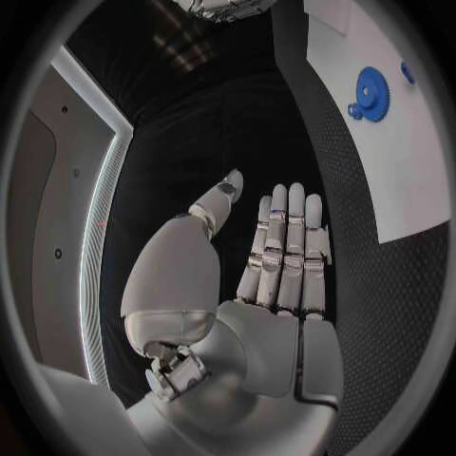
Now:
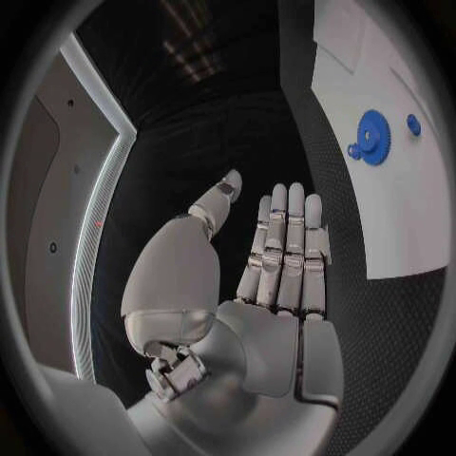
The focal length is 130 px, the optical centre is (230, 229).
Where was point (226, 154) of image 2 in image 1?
[225, 139]
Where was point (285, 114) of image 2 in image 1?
[282, 94]
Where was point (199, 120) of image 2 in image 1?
[195, 109]
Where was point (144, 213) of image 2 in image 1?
[146, 207]
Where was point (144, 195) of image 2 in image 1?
[145, 189]
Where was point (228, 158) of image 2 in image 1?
[227, 142]
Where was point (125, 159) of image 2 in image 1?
[124, 156]
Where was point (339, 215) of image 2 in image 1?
[344, 182]
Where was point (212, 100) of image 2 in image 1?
[207, 88]
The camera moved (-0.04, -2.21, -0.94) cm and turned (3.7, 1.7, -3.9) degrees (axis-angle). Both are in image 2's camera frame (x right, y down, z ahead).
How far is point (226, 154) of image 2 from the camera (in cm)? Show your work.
Match in image 1: (225, 139)
Lens distortion: too large to triangulate
Estimated depth ≈ 80.1 cm
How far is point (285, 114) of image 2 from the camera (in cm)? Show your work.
Match in image 1: (282, 94)
Lens distortion: too large to triangulate
Estimated depth ≈ 77.4 cm
